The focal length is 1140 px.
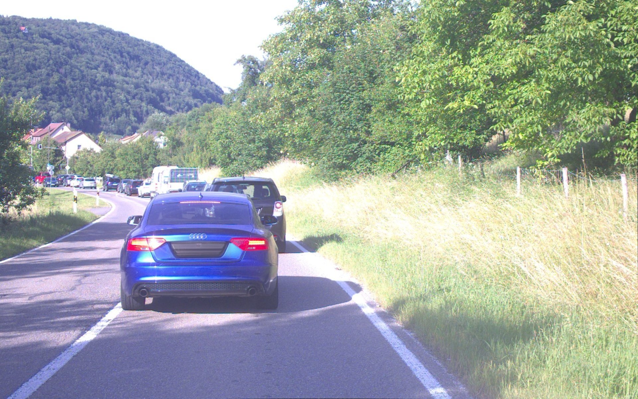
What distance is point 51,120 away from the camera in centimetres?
3315

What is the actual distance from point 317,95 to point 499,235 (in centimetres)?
3843

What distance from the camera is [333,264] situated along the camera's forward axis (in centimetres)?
2077

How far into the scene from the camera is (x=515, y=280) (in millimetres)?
15065

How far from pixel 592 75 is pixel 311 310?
1146 centimetres

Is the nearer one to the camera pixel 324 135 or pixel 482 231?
pixel 482 231

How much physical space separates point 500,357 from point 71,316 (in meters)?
5.51

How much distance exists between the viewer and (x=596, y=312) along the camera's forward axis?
38.1 feet

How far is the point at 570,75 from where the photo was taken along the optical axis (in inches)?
898

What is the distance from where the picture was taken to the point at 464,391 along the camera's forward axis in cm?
857

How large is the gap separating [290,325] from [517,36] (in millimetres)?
13364

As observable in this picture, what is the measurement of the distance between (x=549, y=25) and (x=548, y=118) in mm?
3229

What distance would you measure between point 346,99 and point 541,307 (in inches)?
1527

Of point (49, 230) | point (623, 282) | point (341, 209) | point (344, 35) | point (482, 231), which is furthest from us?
point (344, 35)

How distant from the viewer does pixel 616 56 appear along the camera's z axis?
23.2 m

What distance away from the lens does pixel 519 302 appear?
40.7 ft

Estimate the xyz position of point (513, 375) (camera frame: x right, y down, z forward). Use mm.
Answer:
(1431, 1303, 8281)

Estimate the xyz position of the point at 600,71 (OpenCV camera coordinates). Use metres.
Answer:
(5.69, -2.47, 22.81)

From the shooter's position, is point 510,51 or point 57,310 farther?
point 510,51

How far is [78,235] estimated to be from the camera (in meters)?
30.7

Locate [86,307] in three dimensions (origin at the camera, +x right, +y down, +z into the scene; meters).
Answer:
(-2.77, 1.34, 13.70)

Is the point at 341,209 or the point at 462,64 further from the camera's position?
the point at 341,209

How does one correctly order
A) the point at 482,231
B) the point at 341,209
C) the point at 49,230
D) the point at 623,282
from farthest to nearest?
1. the point at 341,209
2. the point at 49,230
3. the point at 482,231
4. the point at 623,282
